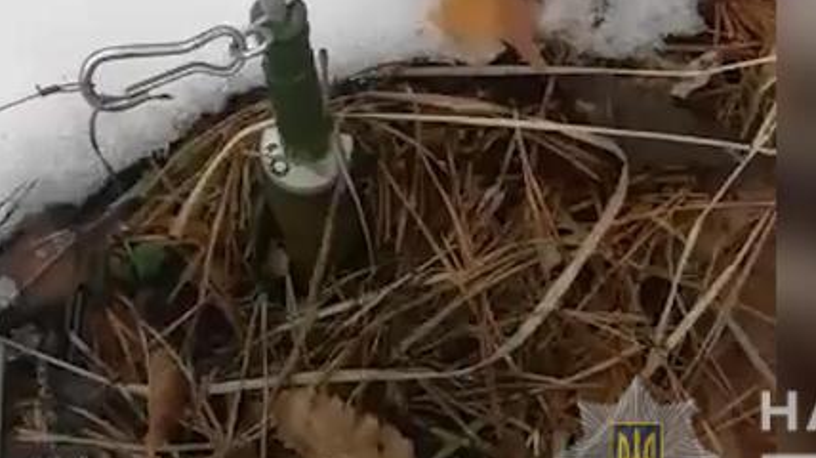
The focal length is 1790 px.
**I'd like the distance from the camera to the metal carabiner near 170,75.**
Around 0.511 meters.

**If you measured straight from the metal carabiner near 170,75 to the green metal cylinder near 302,140 with a ruler, what would you get?**
Around 0.042 meters.

**does the camera sit more than 0.72 meters from the green metal cylinder near 302,140
True or false?**
False.

**How far apart are pixel 323,373 and pixel 63,413 in real space, point to point?**
Around 0.075 meters.

**How far is it from pixel 27,166 over to pixel 20,56?**
Around 0.032 meters.

**Let me know whether pixel 27,166 is farther from the camera than 1 meter. True or false?**
False.

**camera to pixel 323,373 distance pls**
Around 0.509 meters.

